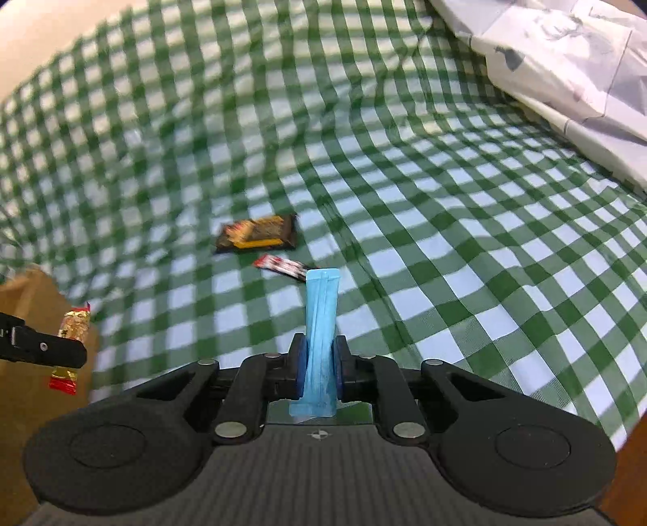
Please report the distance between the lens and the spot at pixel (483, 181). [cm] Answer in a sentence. Seen from the camera, the spot at pixel (483, 181) lies at a depth of 38.6 cm.
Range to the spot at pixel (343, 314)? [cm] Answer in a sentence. The distance between the lens and the spot at pixel (343, 314) is 27.7 cm.
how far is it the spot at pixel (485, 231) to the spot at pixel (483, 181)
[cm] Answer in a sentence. Taking depth into account, the spot at pixel (485, 231) and the spot at pixel (483, 181) are 12.3 cm apart.
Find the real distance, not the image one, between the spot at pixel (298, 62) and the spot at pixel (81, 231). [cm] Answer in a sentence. The real-world distance between the spot at pixel (298, 62) and the spot at pixel (81, 231) is approximately 50.2 cm.
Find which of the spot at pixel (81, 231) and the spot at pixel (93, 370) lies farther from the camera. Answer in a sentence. Of the pair the spot at pixel (81, 231) and the spot at pixel (93, 370), the one farther out is the spot at pixel (81, 231).
